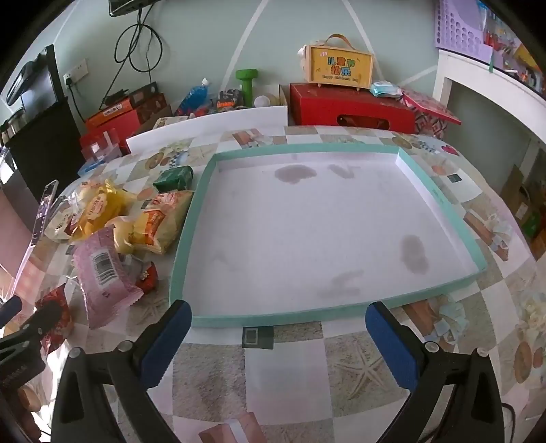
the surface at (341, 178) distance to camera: 0.27 m.
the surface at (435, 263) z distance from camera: 0.17 m.
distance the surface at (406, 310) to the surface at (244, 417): 0.16 m.
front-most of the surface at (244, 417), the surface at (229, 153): The surface at (244, 417).
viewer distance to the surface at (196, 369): 0.14 m.
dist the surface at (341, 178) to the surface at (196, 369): 0.27 m.
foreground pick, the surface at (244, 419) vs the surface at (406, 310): The surface at (244, 419).
